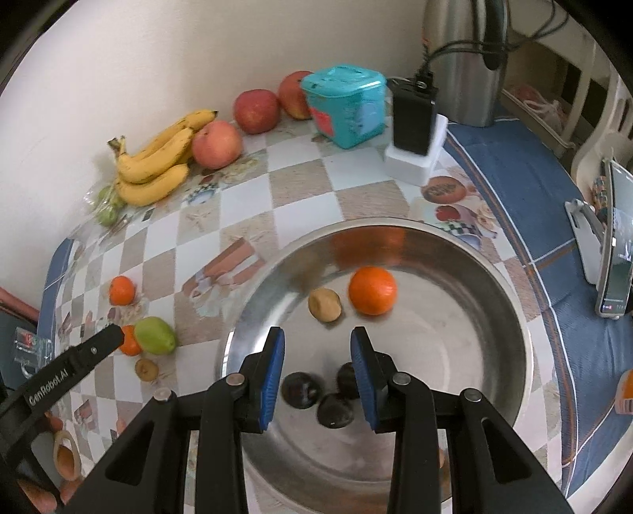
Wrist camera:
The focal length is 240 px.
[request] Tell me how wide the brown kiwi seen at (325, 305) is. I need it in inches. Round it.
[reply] Close to 1 inch.
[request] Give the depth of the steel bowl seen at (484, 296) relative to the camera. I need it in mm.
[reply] Depth: 154 millimetres.
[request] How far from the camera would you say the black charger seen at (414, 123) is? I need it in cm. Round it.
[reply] It's 17 centimetres away.
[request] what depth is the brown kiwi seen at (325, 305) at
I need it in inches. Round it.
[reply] Its depth is about 7 inches.
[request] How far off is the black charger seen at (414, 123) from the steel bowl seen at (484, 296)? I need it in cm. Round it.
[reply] roughly 16 centimetres
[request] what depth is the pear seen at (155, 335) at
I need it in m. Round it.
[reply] Around 0.19 metres.
